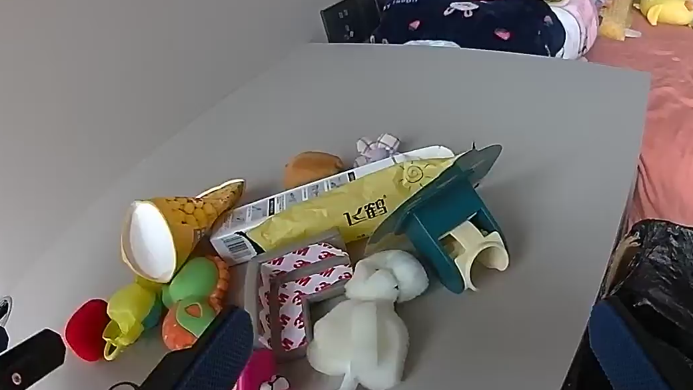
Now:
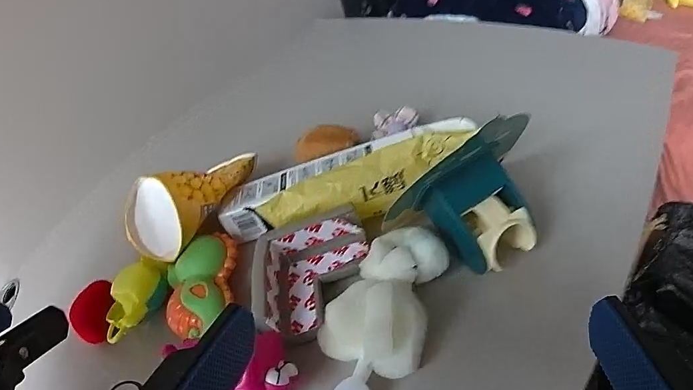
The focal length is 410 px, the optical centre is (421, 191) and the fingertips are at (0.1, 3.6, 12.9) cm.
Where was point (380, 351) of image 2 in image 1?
[366, 365]
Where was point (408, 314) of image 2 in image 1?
[391, 331]
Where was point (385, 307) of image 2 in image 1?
[370, 324]
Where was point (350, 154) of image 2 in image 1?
[335, 180]
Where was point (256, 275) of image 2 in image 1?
[248, 295]
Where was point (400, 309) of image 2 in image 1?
[383, 326]
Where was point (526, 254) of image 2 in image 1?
[500, 274]
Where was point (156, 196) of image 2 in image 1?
[151, 220]
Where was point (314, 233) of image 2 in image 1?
[301, 255]
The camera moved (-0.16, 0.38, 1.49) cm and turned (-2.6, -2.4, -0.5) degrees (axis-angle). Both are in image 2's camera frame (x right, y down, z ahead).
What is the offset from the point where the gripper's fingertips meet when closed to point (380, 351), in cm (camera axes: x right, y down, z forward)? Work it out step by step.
Match in image 1: (366, 365)
Lens distortion: small
Corrected for the turn = (366, 365) rotated by (2.6, 2.4, 0.5) degrees = (383, 342)
Shift in y = 342 - 351 = -9 px, too small to triangulate
Depth ≈ 16.1 cm
Right of the camera ≈ -1.7 cm
Down from the camera ≈ 6.7 cm
Offset = (right, down, depth) - fingertips = (-1.7, 6.7, 16.1) - (0.1, 3.6, 12.9) = (-1.8, 3.1, 3.2) cm
Between the fingers? no
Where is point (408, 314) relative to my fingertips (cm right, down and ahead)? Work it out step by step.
Match in image 1: (391, 331)
Lens distortion: small
Corrected for the turn = (391, 331) rotated by (2.6, 2.4, 0.5) degrees = (407, 310)
Shift in y = 310 - 314 = -4 px, too small to triangulate
Depth ≈ 16.9 cm
Right of the camera = (x - centre x) × depth / focal length = (408 - 421) × 16.9 / 410 = -0.5 cm
Down from the camera = (y - centre y) × depth / focal length = (314 - 191) × 16.9 / 410 = 5.1 cm
Offset = (right, down, depth) - fingertips = (-0.5, 5.1, 16.9) - (0.1, 3.6, 12.9) = (-0.6, 1.5, 4.0) cm
Between the fingers? no
